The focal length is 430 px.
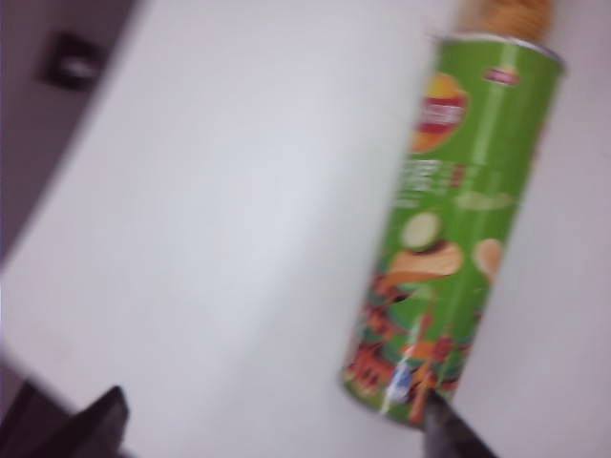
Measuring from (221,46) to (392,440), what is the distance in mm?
301

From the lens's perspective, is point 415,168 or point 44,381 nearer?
point 415,168

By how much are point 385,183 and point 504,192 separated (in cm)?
8.6

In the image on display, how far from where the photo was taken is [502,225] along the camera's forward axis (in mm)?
227

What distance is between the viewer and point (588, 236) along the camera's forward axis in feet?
0.868

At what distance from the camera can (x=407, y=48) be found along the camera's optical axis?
281 mm

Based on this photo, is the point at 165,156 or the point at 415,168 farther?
the point at 165,156

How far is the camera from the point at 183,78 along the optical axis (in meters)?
0.318

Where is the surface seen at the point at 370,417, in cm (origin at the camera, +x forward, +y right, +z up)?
(30.4, 4.0, -13.1)

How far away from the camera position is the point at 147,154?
331 mm

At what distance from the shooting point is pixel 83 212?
34.8cm

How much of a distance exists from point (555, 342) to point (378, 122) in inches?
7.05

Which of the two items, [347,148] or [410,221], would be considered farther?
[347,148]

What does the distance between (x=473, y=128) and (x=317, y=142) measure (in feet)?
0.380

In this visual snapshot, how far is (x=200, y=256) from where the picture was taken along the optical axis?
1.075ft

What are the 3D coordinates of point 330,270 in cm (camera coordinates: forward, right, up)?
(30.5, 1.2, -2.8)

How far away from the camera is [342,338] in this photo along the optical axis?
1.004 ft

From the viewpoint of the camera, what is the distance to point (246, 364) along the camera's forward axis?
1.065 ft

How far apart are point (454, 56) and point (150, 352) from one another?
0.299m

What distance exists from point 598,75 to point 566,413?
20.8cm

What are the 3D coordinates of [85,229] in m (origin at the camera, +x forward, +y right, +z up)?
(0.349, -0.183, 0.001)
